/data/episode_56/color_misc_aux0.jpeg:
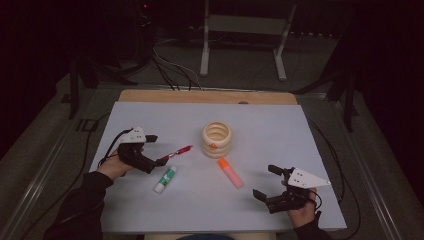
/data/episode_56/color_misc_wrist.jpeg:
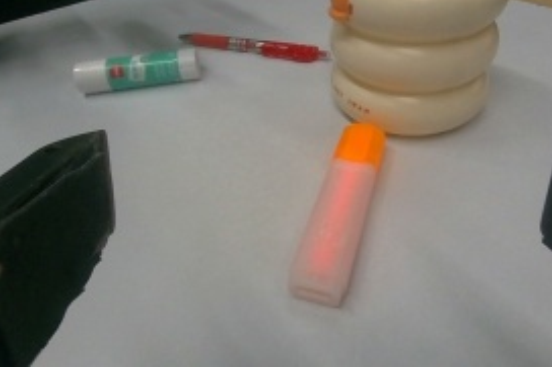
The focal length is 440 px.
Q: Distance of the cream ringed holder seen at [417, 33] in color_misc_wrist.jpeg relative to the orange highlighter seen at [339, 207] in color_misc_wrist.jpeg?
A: Approximately 10.0 centimeters.
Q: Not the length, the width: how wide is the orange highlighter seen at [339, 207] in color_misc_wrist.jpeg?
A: I'd say 2.6 centimeters.
